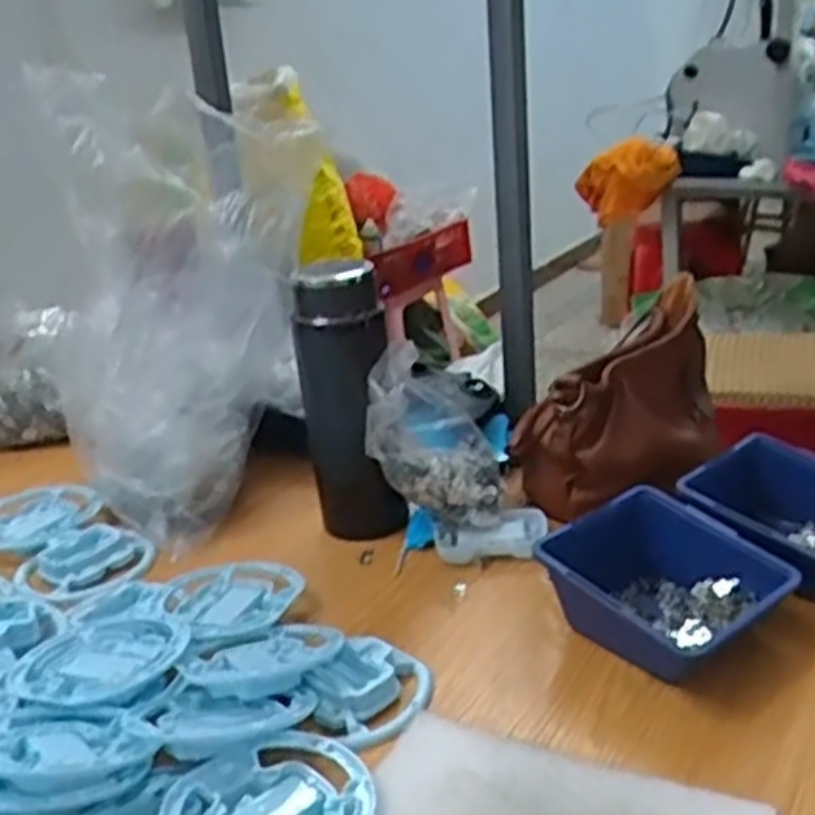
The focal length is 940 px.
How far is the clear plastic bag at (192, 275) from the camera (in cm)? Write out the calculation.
Endpoints: (173, 90), (173, 549)
Physical size ≈ 40.2 cm
Size in the image = 549 - 90 = 459 px
Depth = focal length · physical size / size in the image = 940 · 40.2 / 459 = 82.3 cm
